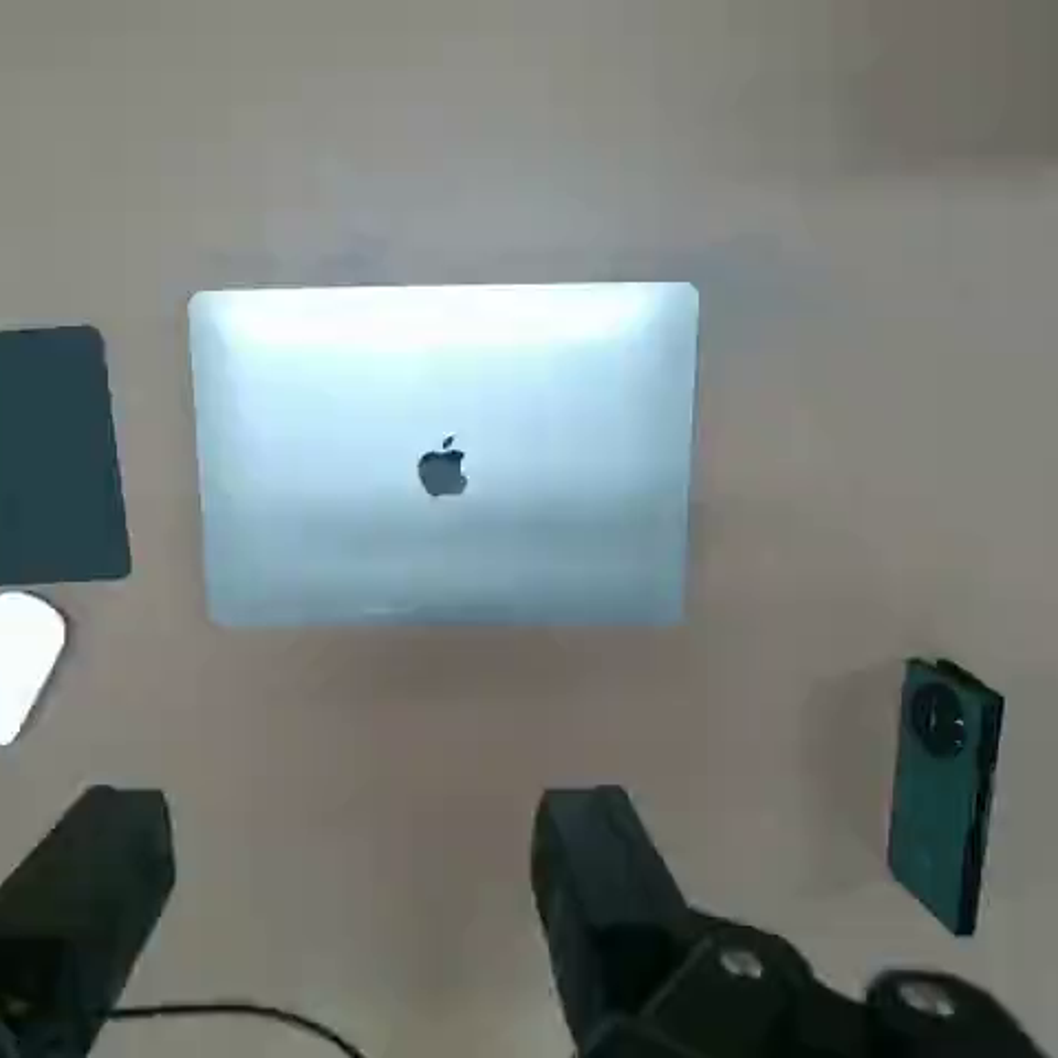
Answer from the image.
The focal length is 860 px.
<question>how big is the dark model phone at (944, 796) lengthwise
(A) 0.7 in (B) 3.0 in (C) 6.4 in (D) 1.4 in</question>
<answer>C</answer>
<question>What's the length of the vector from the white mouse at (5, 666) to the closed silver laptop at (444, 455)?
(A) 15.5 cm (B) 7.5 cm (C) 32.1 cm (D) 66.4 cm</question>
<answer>C</answer>
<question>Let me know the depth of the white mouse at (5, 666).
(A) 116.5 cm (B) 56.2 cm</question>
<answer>B</answer>
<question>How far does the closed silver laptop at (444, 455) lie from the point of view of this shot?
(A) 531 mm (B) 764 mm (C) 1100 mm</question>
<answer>A</answer>
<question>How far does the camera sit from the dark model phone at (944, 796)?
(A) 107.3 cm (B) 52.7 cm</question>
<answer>B</answer>
